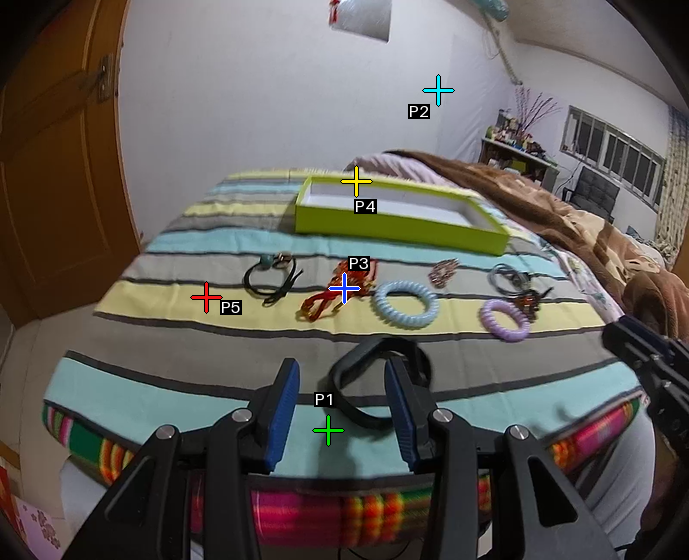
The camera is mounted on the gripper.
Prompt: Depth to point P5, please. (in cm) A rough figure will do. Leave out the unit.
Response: 20

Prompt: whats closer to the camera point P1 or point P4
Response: point P1

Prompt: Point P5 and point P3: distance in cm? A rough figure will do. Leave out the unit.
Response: 11

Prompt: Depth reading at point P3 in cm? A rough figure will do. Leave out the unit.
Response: 22

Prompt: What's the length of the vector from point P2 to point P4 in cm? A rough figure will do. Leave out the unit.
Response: 177

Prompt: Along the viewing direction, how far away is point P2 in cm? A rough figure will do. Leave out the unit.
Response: 138

